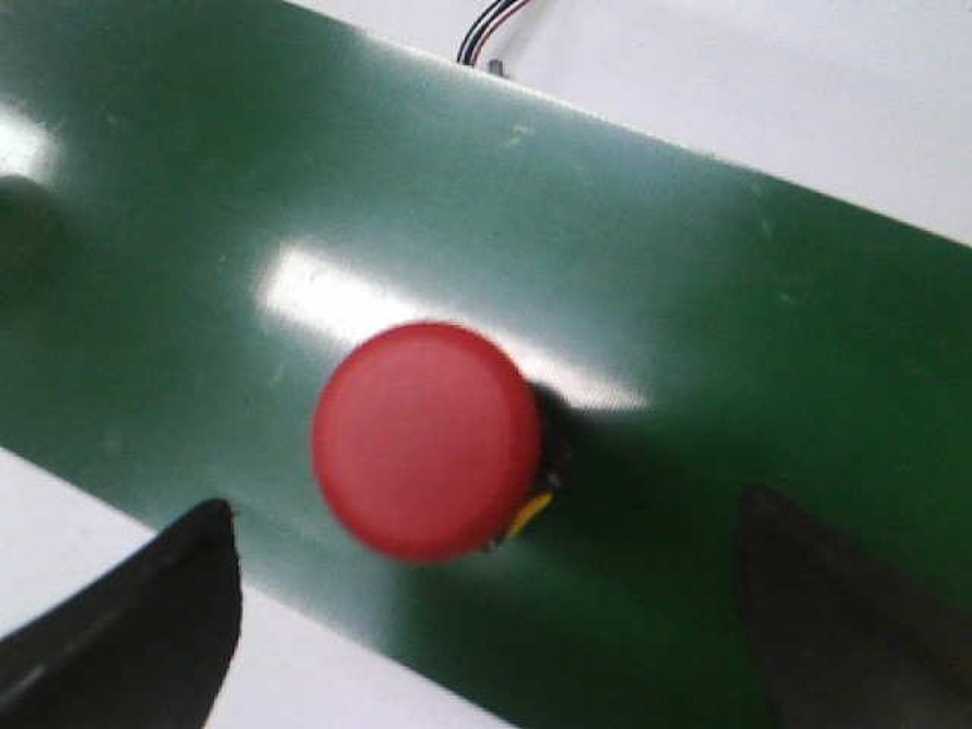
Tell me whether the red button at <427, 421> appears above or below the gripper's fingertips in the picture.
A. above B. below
A. above
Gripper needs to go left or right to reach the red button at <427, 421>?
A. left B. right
A. left
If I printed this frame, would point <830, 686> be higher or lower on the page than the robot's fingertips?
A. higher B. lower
B. lower
